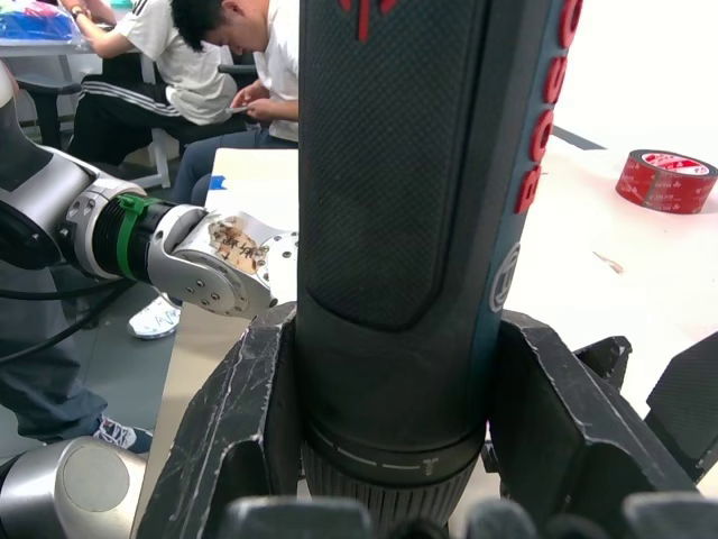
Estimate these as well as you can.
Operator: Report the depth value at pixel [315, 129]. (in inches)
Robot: 2.4 inches
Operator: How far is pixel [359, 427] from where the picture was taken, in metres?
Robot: 0.073 metres
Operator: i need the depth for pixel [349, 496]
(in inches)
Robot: 3.1 inches
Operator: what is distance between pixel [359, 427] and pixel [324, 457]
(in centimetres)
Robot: 1.2 centimetres
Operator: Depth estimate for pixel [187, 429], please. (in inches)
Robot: 2.4 inches
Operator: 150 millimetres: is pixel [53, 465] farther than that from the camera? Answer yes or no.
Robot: yes
